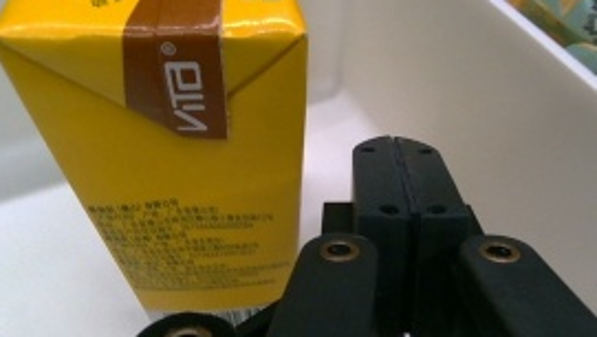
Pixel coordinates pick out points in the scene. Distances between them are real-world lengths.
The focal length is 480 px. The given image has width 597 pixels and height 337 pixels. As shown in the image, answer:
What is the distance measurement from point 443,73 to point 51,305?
14.2cm

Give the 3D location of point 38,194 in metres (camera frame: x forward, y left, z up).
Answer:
(0.183, 0.092, -0.010)

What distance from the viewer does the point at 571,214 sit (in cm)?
11.6

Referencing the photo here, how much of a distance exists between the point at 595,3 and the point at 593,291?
13.3cm

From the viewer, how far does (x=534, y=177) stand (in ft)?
0.410

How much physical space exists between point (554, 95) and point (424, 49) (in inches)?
2.07

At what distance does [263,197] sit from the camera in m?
0.097

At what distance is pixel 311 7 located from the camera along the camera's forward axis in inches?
7.64

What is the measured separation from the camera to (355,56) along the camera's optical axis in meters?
0.197

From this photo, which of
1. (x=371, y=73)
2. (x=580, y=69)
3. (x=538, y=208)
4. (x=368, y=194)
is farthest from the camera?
(x=371, y=73)

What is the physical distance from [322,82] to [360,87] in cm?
2.0

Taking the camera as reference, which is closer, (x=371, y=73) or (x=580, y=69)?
(x=580, y=69)

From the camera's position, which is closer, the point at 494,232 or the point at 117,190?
the point at 117,190

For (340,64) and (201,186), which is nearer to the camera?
(201,186)

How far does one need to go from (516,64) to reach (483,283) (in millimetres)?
79

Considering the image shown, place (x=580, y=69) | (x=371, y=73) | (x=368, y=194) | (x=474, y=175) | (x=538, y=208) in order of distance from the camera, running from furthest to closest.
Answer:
(x=371, y=73), (x=474, y=175), (x=538, y=208), (x=580, y=69), (x=368, y=194)

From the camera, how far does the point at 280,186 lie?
0.311ft

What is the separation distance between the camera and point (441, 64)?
149 millimetres

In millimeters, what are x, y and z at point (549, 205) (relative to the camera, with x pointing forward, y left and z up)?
(123, -69, -10)

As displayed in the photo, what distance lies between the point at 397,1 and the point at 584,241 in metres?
0.098

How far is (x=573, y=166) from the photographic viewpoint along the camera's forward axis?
4.40 inches

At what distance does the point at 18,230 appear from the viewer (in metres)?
0.174

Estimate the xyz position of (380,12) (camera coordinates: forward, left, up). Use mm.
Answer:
(172, -30, 57)
